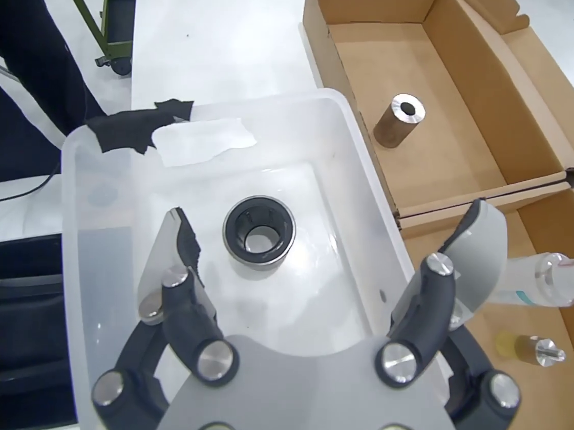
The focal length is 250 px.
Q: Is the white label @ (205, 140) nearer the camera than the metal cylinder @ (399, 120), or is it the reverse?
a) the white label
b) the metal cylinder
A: a
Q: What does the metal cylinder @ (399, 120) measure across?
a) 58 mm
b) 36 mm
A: b
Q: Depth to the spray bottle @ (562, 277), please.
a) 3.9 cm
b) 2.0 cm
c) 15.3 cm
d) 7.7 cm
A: c
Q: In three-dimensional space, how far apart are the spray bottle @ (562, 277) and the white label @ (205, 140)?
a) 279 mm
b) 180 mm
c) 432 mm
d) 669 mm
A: a
